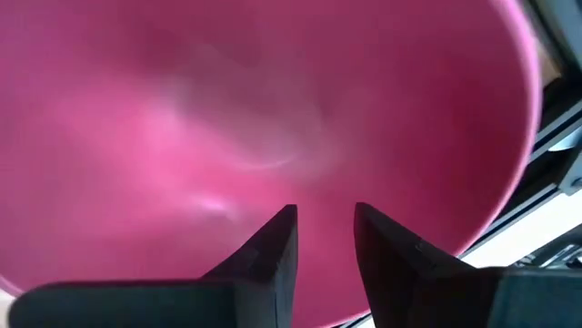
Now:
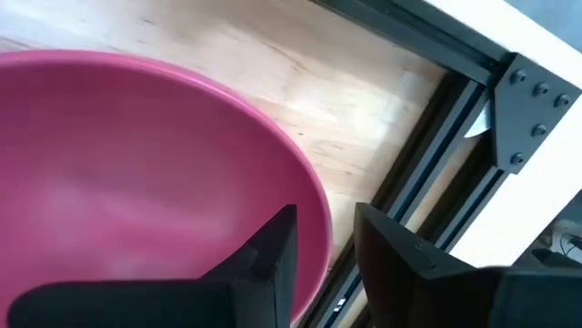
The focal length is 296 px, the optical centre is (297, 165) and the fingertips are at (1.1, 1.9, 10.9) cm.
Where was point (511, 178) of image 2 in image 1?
[561, 197]
